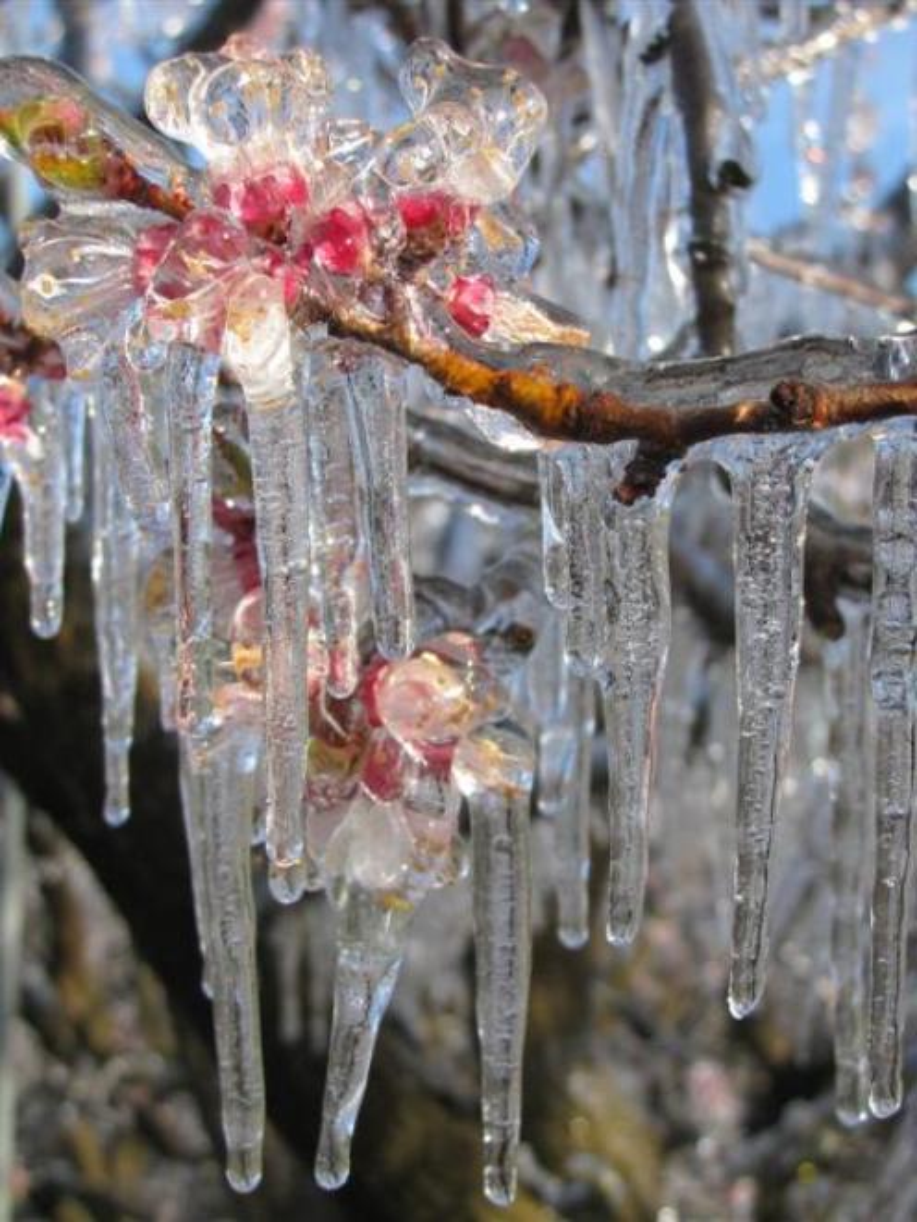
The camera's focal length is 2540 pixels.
### Would the icicle at 766,675 be more than 20 cm from the camera in this shot? Write 1 for yes and 0 for no.
1

### From this vantage point, how far off is the ice coating on flower at 239,102? Round it.
34 cm.

### Pixel 764,546 — depth? Round it.
36 cm.

### Please report the distance between the lens and pixel 611,579. Round it.
37 cm.

### Please compute the straight-line distance between the ice coating on flower at 239,102 and the icicle at 766,675. Round it.
11 cm.

### Tell me the distance between the camera and pixel 376,827. Round it.
41 cm.

